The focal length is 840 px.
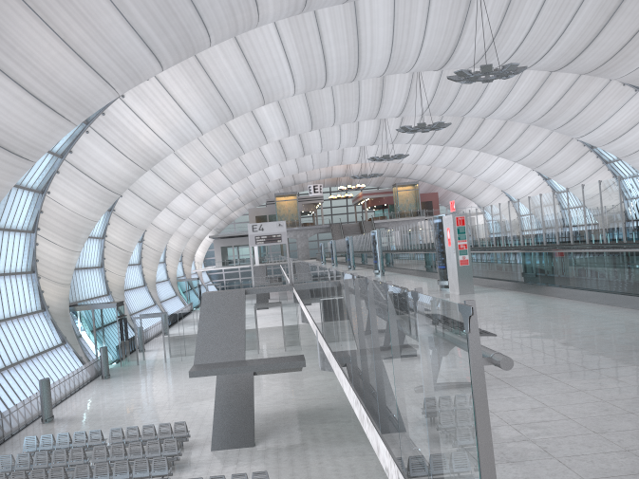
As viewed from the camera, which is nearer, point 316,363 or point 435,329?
point 435,329

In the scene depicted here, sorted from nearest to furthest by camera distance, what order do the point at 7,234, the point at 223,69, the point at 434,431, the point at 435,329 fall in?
1. the point at 435,329
2. the point at 434,431
3. the point at 7,234
4. the point at 223,69

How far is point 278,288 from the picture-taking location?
3290 cm

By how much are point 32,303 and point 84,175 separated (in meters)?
7.58

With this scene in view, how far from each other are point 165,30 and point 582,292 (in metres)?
20.1

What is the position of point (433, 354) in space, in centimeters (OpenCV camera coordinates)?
(46, 46, 339)

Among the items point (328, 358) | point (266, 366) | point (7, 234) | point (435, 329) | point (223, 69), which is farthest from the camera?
point (223, 69)

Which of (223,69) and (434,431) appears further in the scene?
(223,69)

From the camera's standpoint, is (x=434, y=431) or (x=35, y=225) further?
(x=35, y=225)

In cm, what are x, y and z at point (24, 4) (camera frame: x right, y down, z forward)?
(-913, -728, 2596)

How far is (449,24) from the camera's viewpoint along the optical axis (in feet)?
151

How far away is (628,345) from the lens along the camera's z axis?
881cm

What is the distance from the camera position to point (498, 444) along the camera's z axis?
5.15 meters

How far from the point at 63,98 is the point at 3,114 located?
2249mm

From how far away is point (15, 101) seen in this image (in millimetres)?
28544

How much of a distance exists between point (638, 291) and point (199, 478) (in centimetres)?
1250

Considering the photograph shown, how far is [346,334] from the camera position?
788 cm

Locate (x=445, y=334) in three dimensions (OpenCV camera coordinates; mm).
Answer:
(465, 349, 3102)

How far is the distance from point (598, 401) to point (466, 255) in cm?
1288

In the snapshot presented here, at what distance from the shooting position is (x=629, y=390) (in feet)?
21.2

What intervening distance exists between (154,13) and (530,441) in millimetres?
26113

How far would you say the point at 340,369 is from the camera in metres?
9.34

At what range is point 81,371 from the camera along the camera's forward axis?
45.6 metres
